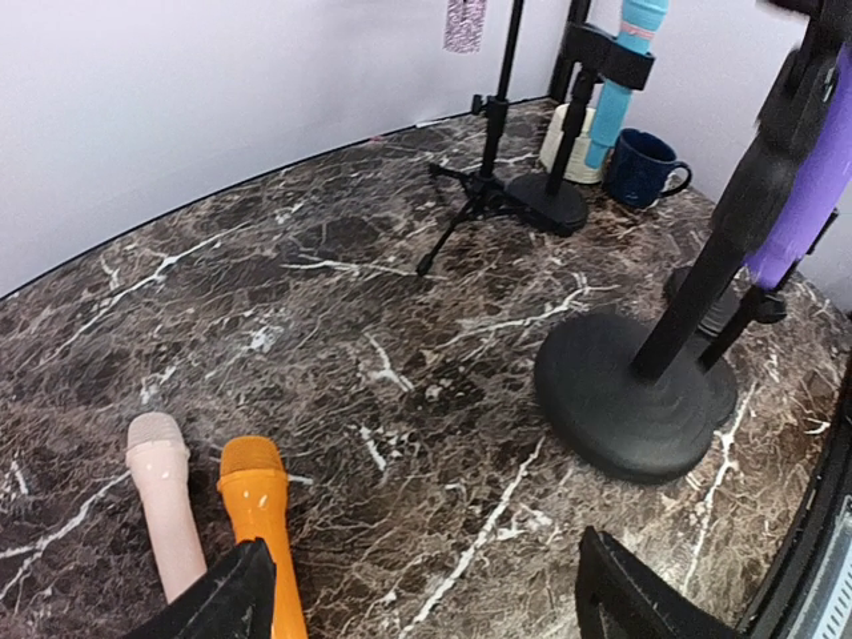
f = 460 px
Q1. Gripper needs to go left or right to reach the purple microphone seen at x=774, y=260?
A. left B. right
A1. B

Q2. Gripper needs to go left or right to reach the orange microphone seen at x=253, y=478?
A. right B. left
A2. B

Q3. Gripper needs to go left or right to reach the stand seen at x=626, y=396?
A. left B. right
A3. B

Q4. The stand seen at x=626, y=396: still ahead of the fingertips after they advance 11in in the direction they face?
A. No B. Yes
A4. A

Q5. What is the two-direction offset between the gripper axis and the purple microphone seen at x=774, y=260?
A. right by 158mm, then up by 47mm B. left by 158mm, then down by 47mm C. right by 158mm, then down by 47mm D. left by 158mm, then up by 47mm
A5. A

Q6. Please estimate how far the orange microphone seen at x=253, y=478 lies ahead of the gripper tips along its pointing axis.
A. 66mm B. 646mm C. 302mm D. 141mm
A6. D

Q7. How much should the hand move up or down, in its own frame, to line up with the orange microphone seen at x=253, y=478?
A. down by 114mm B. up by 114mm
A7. A

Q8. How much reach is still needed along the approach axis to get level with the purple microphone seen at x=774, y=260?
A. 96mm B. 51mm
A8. A

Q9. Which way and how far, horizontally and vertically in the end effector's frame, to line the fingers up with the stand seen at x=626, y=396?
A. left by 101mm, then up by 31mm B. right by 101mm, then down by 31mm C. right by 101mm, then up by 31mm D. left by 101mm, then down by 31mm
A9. B

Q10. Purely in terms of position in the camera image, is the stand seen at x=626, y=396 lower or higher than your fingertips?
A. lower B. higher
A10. B

